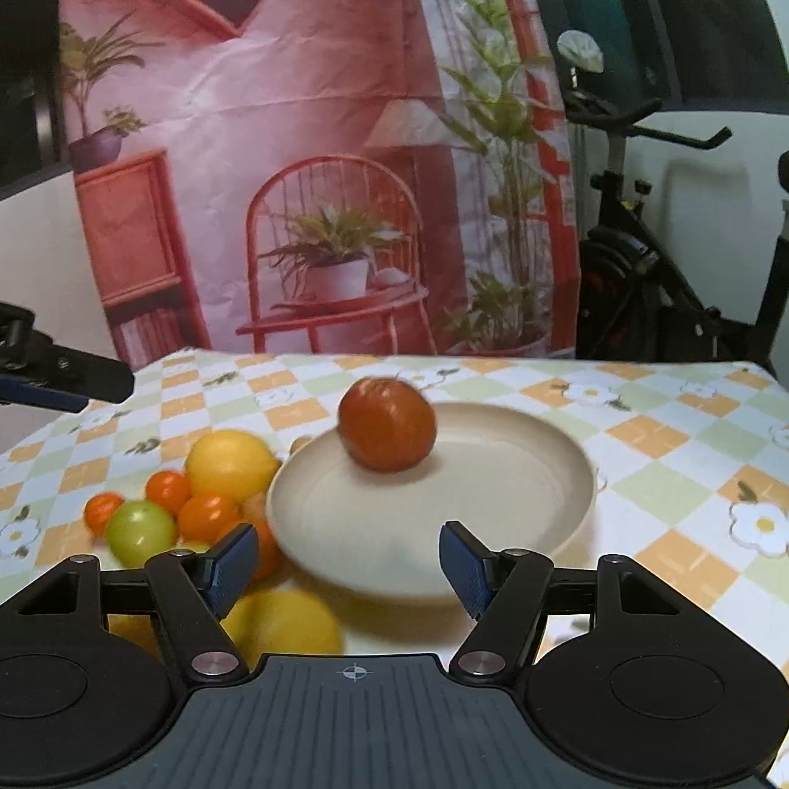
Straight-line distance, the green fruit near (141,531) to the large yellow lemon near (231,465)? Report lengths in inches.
2.8
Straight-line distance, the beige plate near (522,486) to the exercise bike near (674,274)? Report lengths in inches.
42.0
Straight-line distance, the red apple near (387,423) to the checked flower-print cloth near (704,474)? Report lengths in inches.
9.0
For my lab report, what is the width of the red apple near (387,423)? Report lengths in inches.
2.6
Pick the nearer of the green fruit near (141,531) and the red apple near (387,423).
green fruit
